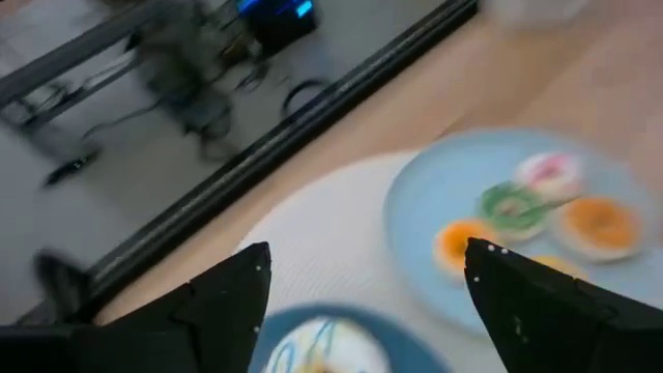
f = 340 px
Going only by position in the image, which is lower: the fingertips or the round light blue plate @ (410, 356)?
the round light blue plate @ (410, 356)
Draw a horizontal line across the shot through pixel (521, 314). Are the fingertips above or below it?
above
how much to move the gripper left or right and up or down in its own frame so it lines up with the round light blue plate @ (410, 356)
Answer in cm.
3.9 cm to the right and 12.1 cm down
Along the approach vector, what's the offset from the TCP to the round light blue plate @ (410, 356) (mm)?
~71 mm
